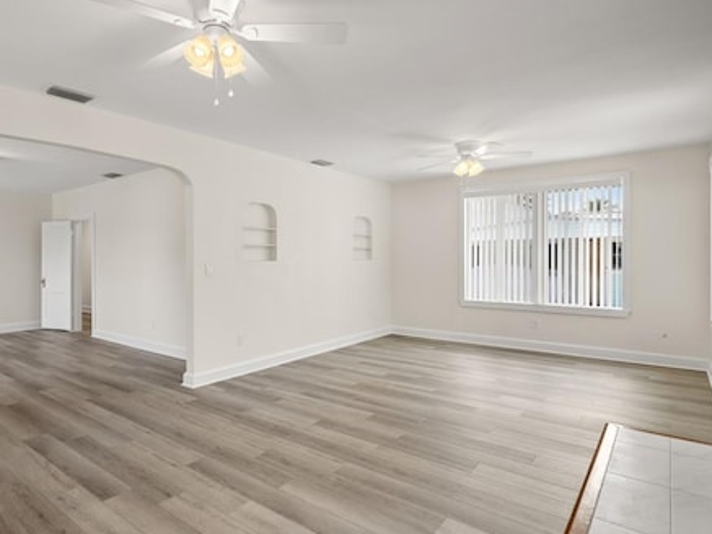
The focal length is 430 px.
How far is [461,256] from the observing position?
274 inches

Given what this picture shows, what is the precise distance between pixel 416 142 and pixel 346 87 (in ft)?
6.00

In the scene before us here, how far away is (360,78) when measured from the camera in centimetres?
312

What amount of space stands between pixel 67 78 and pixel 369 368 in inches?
164

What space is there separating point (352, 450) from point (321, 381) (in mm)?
1644

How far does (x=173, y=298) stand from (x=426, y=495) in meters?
4.39

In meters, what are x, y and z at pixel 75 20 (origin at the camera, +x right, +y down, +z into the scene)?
(-1.54, -1.35, 2.13)

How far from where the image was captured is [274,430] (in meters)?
3.29

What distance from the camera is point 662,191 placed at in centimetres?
571

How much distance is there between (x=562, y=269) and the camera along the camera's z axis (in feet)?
20.6

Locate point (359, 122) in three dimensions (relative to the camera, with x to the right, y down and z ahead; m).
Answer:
(0.00, -1.40, 4.14)

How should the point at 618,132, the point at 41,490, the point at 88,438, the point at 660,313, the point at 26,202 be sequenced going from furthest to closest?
the point at 26,202 → the point at 660,313 → the point at 618,132 → the point at 88,438 → the point at 41,490

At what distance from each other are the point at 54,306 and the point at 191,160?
5.24 m

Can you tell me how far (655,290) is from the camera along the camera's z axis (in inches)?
227

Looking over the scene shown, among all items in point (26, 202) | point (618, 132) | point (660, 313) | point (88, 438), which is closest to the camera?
point (88, 438)

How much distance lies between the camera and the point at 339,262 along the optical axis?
6.44 m

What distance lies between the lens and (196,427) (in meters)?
3.28

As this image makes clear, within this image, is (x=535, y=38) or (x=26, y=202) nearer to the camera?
(x=535, y=38)

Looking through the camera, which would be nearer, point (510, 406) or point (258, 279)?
point (510, 406)

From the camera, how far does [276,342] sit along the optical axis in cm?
531

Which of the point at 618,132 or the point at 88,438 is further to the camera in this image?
the point at 618,132

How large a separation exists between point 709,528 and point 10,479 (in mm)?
3788

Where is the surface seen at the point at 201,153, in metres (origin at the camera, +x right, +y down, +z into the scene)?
(-1.66, -1.20, 4.32)
